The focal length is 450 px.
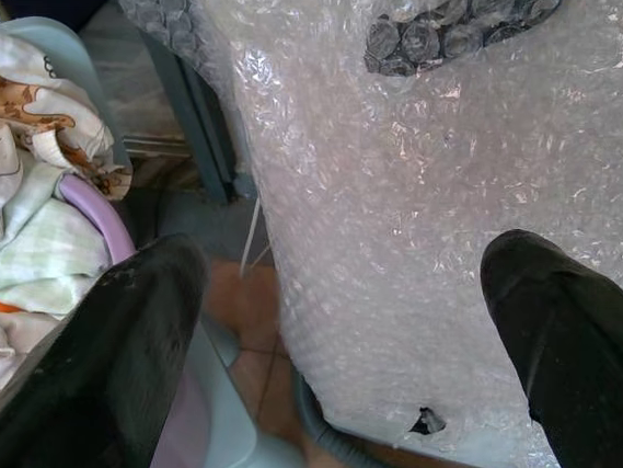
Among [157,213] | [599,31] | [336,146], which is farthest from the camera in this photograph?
[157,213]

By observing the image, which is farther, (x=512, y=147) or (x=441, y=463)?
(x=441, y=463)

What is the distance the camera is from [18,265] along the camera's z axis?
326 millimetres

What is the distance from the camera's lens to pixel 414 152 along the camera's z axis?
0.507 ft

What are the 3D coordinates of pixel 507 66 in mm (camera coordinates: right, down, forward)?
(56, -48, 125)

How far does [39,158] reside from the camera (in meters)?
0.337

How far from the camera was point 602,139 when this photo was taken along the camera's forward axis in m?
0.133

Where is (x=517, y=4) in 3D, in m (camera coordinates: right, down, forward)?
(0.053, -0.059, 0.113)

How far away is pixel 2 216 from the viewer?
325 millimetres

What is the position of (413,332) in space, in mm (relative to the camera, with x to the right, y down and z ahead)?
(52, 50, 223)

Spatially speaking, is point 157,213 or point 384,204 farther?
point 157,213

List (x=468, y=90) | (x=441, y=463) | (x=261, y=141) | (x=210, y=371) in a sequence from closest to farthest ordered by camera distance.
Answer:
(x=468, y=90)
(x=261, y=141)
(x=210, y=371)
(x=441, y=463)

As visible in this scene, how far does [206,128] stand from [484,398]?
75.9 centimetres

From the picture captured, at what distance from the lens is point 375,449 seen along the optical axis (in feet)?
2.407

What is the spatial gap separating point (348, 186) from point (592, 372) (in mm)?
122

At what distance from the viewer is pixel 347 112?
154mm

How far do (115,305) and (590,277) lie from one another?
3.00 inches

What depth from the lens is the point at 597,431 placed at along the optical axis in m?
0.062

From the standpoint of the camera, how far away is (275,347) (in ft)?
2.840

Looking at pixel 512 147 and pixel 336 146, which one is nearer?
pixel 512 147

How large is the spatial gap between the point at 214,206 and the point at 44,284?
0.692 meters

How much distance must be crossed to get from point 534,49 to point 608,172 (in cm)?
5.0
